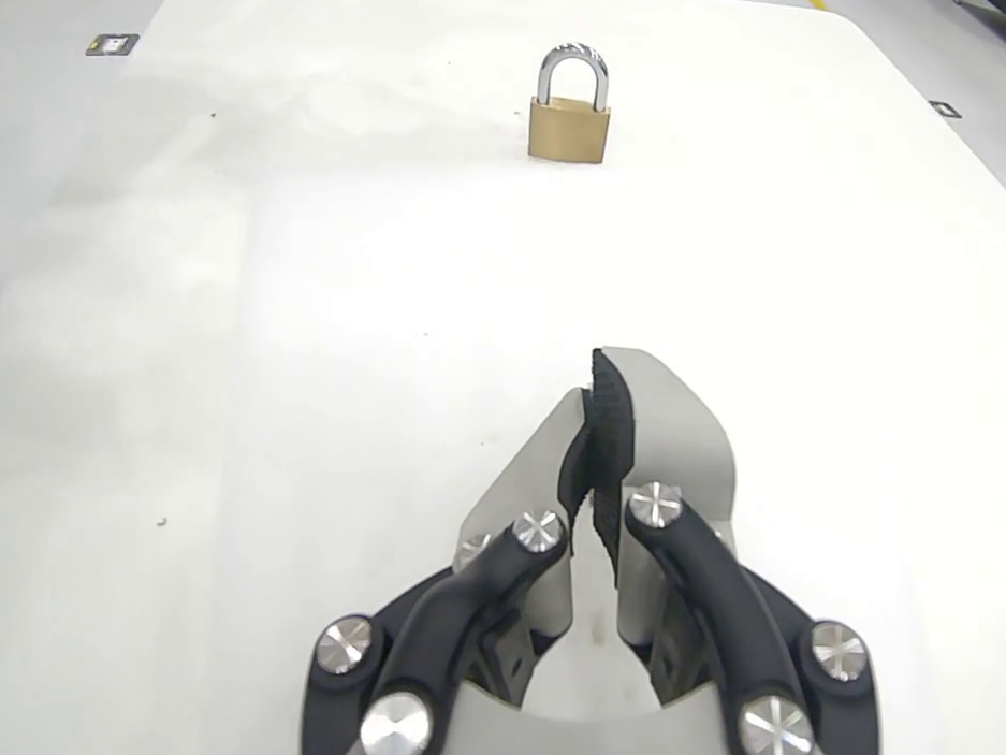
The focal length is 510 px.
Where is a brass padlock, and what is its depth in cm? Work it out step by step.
Location: (563, 127)
Endpoints: (533, 100), (605, 105)
Size in pixels = √((605 - 533)² + (105 - 100)²) = 72 px
True size ≈ 4.1 cm
Distance from the camera = focal length × true size / size in pixels = 510 × 4.1 / 72 = 29.0 cm
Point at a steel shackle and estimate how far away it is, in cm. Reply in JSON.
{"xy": [563, 53], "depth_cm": 26.8}
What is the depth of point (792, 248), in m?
0.291
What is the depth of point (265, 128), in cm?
29.3
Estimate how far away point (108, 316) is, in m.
0.211
